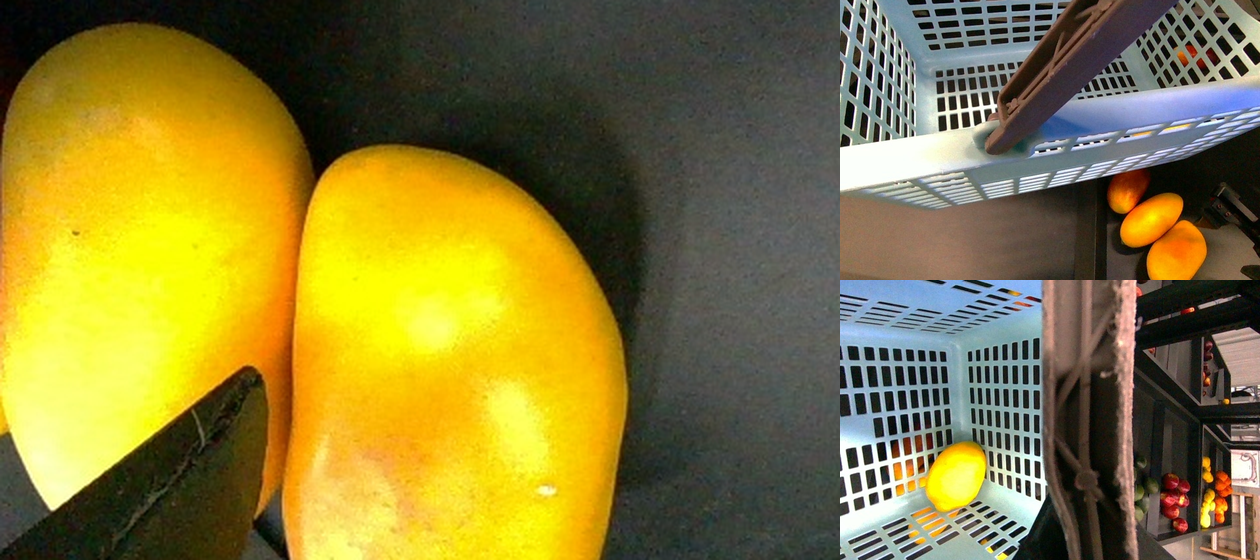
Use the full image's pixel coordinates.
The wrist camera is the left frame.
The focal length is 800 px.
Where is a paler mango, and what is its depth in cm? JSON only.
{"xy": [146, 255], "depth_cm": 12.4}
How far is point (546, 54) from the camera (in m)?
0.147
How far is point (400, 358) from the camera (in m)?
0.125
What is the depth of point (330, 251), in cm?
12.9
